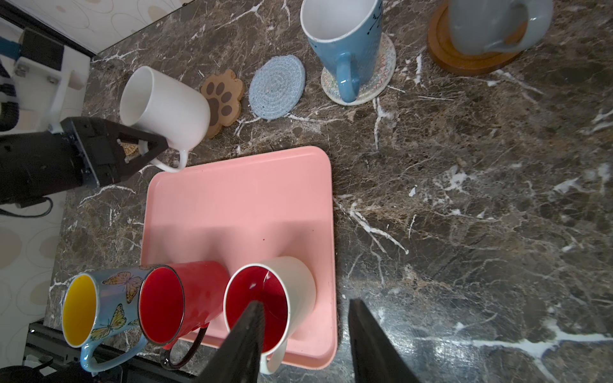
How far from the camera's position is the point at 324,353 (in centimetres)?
26.7

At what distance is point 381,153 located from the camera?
0.281m

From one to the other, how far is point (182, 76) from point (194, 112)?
0.223 m

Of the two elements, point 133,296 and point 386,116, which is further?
point 133,296

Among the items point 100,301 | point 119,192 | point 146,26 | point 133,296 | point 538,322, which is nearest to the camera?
point 538,322

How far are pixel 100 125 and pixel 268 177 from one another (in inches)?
7.76

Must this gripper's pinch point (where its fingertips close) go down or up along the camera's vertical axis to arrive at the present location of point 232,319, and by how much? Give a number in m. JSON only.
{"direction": "down", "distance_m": 0.087}

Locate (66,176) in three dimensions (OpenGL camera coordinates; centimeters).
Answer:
(-23.6, 1.2, -21.0)

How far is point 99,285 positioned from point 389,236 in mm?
383

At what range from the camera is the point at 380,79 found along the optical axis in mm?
290

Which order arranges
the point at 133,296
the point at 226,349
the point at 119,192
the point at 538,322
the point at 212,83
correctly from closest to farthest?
the point at 226,349 → the point at 538,322 → the point at 133,296 → the point at 212,83 → the point at 119,192

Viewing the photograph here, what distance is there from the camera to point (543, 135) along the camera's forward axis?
22.1 cm

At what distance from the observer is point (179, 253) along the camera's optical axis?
38.7 centimetres

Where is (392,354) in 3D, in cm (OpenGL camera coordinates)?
(2.5, -4.6, -6.4)

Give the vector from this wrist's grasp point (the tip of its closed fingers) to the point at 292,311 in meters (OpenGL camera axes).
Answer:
(-0.013, -0.064, -0.120)

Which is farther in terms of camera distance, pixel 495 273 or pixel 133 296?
pixel 133 296

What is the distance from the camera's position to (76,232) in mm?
532

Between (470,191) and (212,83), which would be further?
(212,83)

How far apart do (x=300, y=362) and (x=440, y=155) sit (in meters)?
0.295

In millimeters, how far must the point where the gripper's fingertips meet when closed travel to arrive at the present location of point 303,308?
161

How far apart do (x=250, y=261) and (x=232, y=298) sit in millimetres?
84

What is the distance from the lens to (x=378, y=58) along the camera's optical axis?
0.296 meters

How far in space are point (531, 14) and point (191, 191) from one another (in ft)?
1.533

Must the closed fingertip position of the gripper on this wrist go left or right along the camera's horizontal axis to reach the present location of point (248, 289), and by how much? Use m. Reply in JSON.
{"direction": "left", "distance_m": 0.072}

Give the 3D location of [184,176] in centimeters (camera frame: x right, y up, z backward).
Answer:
(-23.5, 2.3, -41.0)

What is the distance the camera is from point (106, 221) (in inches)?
19.36

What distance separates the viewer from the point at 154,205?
430 mm
